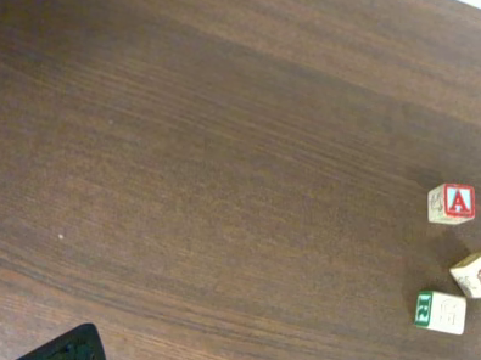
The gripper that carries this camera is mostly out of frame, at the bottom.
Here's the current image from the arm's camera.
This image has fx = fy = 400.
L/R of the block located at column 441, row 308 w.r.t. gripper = Right.
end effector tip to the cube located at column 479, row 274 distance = 292 mm.
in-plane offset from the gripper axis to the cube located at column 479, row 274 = Right 155 mm, then down 133 mm.
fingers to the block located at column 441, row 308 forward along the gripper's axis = 186 mm.
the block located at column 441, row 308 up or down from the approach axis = Down.
